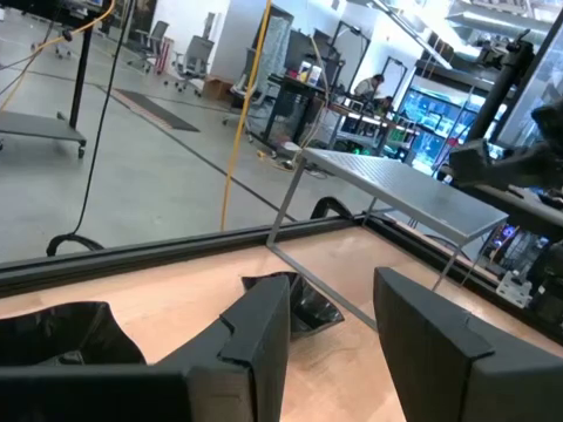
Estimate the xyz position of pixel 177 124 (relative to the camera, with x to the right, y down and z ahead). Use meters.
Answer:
(-1.114, -0.928, 4.125)

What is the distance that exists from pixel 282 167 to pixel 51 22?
2.385 meters

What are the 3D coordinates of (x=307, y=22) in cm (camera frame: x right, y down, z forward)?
(31.2, -220.8, 444.8)

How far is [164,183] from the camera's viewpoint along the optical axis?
2681mm

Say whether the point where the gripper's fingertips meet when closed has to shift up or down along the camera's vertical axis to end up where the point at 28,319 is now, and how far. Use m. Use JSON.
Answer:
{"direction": "down", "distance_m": 0.052}

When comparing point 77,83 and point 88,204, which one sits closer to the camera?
point 88,204

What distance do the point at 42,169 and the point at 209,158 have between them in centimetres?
144.7

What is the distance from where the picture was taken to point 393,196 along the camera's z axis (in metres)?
0.433

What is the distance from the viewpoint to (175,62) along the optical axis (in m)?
5.000

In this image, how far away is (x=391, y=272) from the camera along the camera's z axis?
3.90 inches

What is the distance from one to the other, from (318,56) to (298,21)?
1.143 metres

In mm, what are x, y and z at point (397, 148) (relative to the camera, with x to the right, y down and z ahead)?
(1291, -700, 4202)

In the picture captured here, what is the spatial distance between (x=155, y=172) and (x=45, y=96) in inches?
50.22

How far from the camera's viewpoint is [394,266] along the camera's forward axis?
0.651 m

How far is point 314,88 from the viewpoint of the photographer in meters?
3.672

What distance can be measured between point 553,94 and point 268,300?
1.311 metres

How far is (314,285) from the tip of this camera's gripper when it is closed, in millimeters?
399

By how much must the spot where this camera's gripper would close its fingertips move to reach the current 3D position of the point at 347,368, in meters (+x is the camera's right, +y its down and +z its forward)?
(0.052, 0.135, 0.260)

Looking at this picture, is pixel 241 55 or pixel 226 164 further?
pixel 241 55

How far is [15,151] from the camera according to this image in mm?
2363

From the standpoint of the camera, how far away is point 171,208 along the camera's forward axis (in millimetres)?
2369

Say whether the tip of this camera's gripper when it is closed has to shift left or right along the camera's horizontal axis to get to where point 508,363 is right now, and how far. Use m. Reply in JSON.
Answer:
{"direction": "right", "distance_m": 0.020}

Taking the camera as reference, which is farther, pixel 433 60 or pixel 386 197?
pixel 433 60

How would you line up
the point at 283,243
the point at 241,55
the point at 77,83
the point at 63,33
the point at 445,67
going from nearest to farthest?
the point at 283,243, the point at 63,33, the point at 77,83, the point at 445,67, the point at 241,55

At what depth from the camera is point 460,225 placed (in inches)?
16.66

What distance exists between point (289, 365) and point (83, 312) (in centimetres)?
17.9

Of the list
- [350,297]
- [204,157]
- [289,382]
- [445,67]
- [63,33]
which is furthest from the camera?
[445,67]
